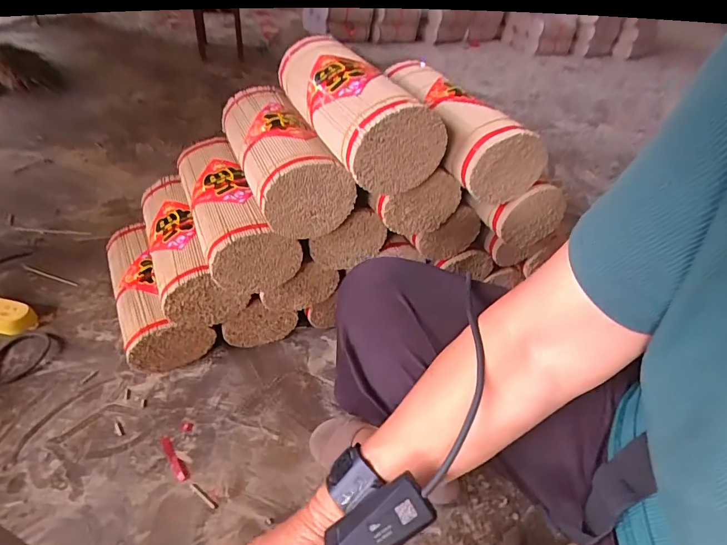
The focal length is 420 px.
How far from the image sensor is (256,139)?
664 mm

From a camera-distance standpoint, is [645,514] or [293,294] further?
[293,294]

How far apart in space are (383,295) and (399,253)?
18.48 inches

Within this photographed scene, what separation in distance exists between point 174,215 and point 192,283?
0.192 meters

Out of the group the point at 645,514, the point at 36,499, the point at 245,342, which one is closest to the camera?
the point at 645,514

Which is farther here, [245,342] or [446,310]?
[245,342]

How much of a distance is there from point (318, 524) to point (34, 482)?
57.0 centimetres

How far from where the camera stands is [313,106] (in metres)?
0.653

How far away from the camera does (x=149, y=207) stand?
2.813 ft

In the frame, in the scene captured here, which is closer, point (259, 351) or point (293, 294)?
point (293, 294)

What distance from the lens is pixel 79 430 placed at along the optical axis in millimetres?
689

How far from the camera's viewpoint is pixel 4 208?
113.9cm

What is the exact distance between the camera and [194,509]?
0.620 meters

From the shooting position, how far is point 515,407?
0.946 feet

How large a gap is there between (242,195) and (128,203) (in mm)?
648

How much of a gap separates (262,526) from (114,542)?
0.199 metres

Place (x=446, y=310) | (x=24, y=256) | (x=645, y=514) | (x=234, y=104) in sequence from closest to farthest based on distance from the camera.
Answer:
(x=645, y=514) < (x=446, y=310) < (x=234, y=104) < (x=24, y=256)

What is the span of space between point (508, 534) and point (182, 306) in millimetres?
632

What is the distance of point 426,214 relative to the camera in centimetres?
71.0

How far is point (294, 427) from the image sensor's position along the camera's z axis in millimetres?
729

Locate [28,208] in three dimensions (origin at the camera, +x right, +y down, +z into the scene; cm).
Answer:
(-90.5, -17.3, 113.6)

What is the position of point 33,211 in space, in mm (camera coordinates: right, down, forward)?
(-903, -166, 1151)

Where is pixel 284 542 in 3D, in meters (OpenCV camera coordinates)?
(-0.057, 0.194, 0.303)
